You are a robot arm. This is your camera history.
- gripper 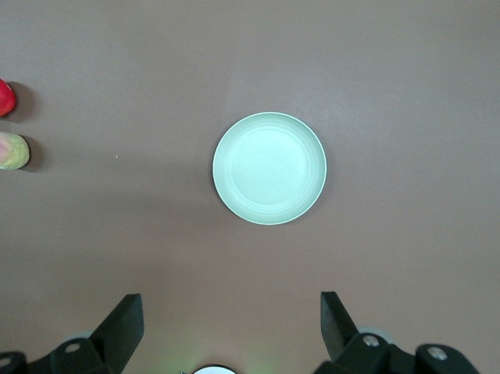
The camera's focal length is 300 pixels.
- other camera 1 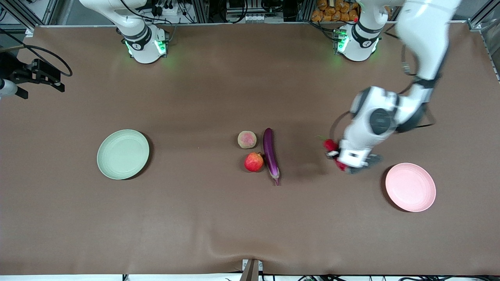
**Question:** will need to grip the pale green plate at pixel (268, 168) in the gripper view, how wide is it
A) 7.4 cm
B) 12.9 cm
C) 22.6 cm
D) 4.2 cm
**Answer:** C

